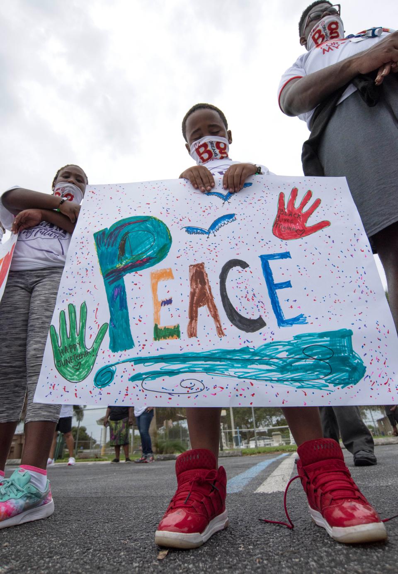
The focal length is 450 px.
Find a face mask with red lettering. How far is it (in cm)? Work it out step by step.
Location: (209, 149)
Opposite edges: (189, 153), (229, 144)
Apparent size = sqrt((229 - 189)**2 + (153 - 144)**2) = 41 px
True size ~ 13.6 cm
Distance from the camera = focal length * true size / apparent size = 450 * 13.6 / 41 = 149.3 cm
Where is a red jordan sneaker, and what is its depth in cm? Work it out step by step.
Location: (336, 495)
Opposite edges: (305, 443), (365, 542)
Apparent size = sqrt((365 - 305)**2 + (542 - 443)**2) = 116 px
True size ~ 22.5 cm
Distance from the camera = focal length * true size / apparent size = 450 * 22.5 / 116 = 87.3 cm
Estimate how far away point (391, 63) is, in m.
1.184
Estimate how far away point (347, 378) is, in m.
0.946
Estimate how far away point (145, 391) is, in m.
0.977
